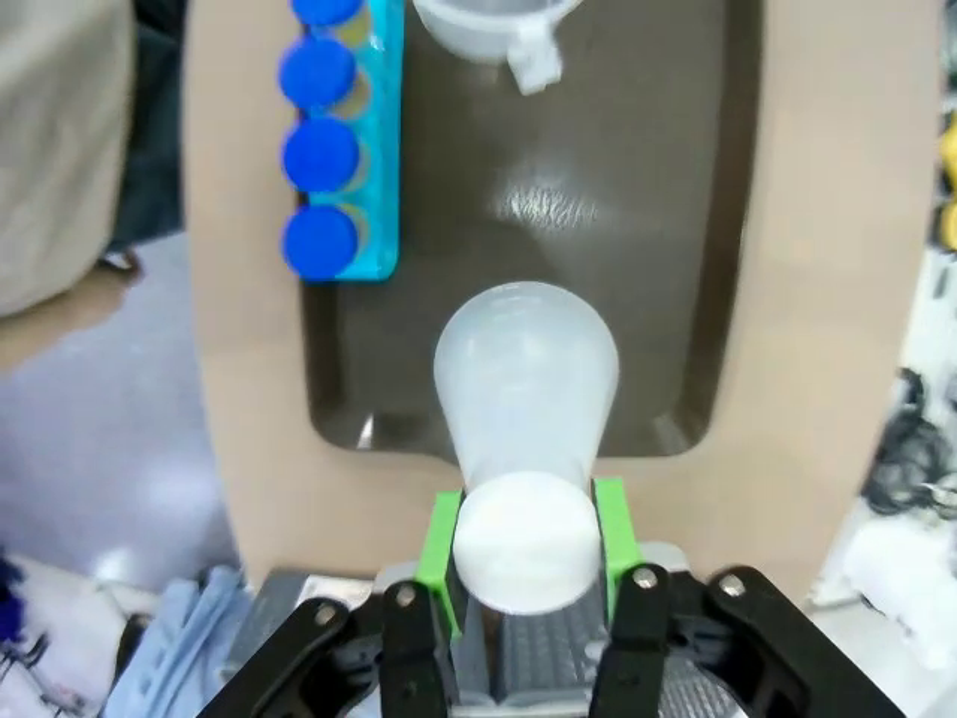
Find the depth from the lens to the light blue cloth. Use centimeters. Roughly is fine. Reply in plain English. 111 cm, roughly.
